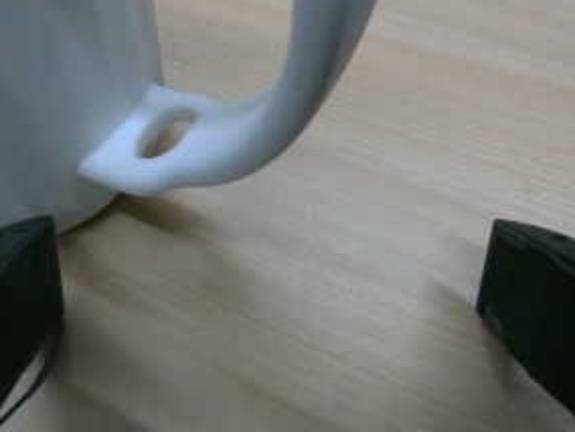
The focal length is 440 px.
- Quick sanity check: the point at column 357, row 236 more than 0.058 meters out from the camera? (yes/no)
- Yes.
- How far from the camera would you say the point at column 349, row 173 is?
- 0.120 meters.
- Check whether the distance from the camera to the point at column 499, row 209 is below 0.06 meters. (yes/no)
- No.
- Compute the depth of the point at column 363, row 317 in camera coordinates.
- 0.101 meters.
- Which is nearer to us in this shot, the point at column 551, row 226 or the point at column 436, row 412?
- The point at column 436, row 412.
